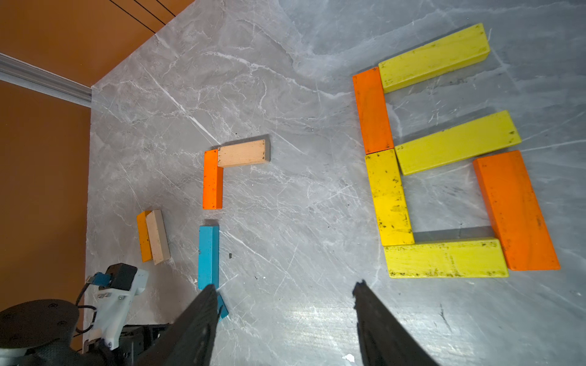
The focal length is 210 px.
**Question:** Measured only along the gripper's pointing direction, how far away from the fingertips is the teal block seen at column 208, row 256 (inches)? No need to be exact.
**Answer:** 7 in.

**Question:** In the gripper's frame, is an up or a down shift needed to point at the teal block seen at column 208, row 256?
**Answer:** Down.

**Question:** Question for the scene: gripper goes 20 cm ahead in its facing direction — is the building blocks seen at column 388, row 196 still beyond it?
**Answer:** No.

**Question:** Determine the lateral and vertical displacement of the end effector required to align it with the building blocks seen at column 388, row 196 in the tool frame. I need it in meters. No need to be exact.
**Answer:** Right: 0.10 m, down: 0.02 m.

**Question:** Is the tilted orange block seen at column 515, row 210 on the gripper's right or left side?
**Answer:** Right.

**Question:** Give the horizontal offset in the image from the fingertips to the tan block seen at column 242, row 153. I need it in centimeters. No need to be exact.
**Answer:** Left: 7 cm.

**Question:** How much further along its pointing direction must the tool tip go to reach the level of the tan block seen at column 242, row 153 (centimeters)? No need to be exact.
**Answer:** 22 cm.

